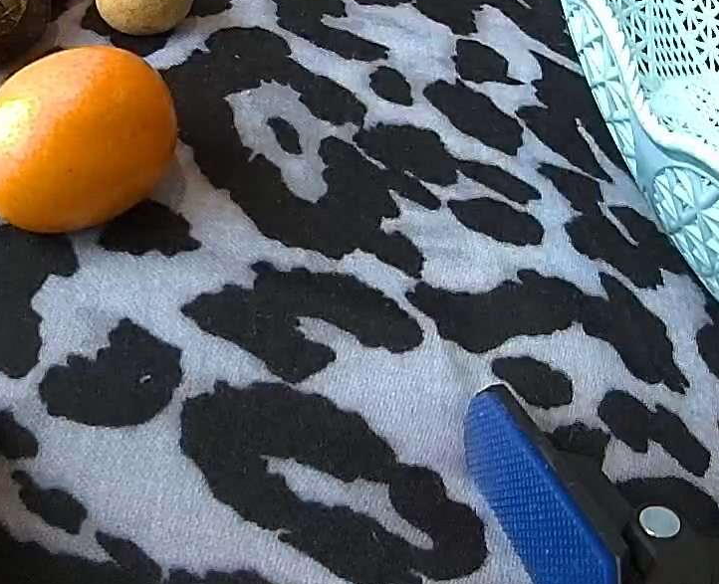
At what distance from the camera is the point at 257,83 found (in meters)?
0.154

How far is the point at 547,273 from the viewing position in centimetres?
14.0

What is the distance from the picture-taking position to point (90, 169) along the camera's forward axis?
0.347 ft

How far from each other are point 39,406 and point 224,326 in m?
0.040

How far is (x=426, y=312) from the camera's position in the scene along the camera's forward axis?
12.9cm

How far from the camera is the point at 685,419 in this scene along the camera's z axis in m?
0.128

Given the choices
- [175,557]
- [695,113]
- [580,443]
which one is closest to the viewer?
[175,557]

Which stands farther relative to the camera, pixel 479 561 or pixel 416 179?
pixel 416 179

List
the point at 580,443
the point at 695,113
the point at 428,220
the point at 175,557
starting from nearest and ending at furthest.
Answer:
the point at 175,557 < the point at 580,443 < the point at 428,220 < the point at 695,113

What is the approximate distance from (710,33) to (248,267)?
0.673 ft

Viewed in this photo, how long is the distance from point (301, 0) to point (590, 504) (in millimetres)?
160

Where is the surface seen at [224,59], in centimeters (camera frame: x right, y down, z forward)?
(-3.5, -6.4, 15.6)

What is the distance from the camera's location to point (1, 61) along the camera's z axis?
0.141m

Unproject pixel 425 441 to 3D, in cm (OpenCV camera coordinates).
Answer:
(1.4, 2.9, 11.6)

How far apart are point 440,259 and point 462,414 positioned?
35mm

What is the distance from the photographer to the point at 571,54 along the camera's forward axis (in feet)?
0.612

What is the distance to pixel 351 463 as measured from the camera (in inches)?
4.37

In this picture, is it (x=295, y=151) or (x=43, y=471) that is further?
(x=295, y=151)

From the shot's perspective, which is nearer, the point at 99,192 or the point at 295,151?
the point at 99,192

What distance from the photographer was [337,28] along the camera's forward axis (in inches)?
6.71

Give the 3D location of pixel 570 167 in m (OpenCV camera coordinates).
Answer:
(0.059, -0.032, 0.160)

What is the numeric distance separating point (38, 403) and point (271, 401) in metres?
0.044

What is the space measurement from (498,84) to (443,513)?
0.393 ft
